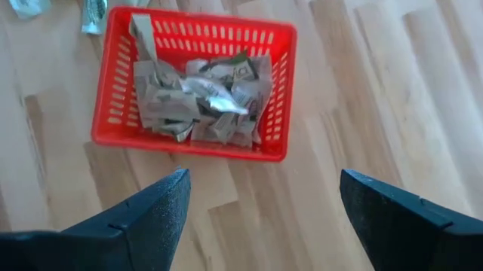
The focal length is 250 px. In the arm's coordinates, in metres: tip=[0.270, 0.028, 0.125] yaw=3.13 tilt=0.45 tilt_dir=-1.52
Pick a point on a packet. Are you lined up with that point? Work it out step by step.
Packet: pixel (94, 13)
Going straight down, the gripper lands at: (260, 167)
Error right in the picture ≈ -0.170 m
Error up in the picture ≈ 0.157 m
Picture right, in the arm's axes = (cos(yaw), sin(yaw)) = (cos(3.13), sin(3.13)) = (-1.000, 0.012)
Picture up, in the arm's axes = (-sin(yaw), cos(yaw)) = (-0.012, -1.000)
Move = error right · picture right + error up · picture up = -0.170 · (-1.000, 0.012) + 0.157 · (-0.012, -1.000) = (0.168, -0.159) m
Goal = tip + move = (0.270, 0.028) + (0.168, -0.159) = (0.438, -0.131) m
Length of the move = √(0.168² + (-0.159)²) = 0.231 m
Lined up (within 0.02 m)? 0.231 ≥ 0.02, so no
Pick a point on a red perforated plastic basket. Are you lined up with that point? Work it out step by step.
Red perforated plastic basket: pixel (193, 36)
Going straight down, the gripper lands at: (260, 167)
Error right in the picture ≈ -0.061 m
Error up in the picture ≈ 0.120 m
Picture right, in the arm's axes = (cos(yaw), sin(yaw)) = (cos(3.13), sin(3.13)) = (-1.000, 0.012)
Picture up, in the arm's axes = (-sin(yaw), cos(yaw)) = (-0.012, -1.000)
Move = error right · picture right + error up · picture up = -0.061 · (-1.000, 0.012) + 0.120 · (-0.012, -1.000) = (0.060, -0.121) m
Goal = tip + move = (0.270, 0.028) + (0.060, -0.121) = (0.330, -0.093) m
Length of the move = √(0.060² + (-0.121)²) = 0.135 m
Lined up (within 0.02 m)? 0.135 ≥ 0.02, so no
